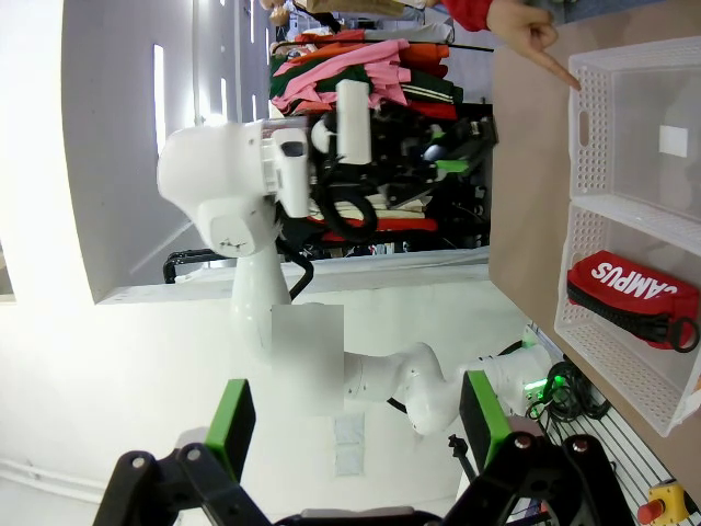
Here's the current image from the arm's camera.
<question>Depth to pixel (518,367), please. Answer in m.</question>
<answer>Roughly 0.925 m from the viewpoint.</answer>
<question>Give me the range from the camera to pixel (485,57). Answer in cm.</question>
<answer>Around 230.1 cm.</answer>
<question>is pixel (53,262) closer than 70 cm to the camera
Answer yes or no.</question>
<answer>no</answer>
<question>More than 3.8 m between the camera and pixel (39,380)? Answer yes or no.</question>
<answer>no</answer>
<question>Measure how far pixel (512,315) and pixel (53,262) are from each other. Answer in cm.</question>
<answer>About 247.3 cm.</answer>
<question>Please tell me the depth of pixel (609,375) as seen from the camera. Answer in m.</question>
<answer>The camera is 0.444 m from pixel (609,375).</answer>
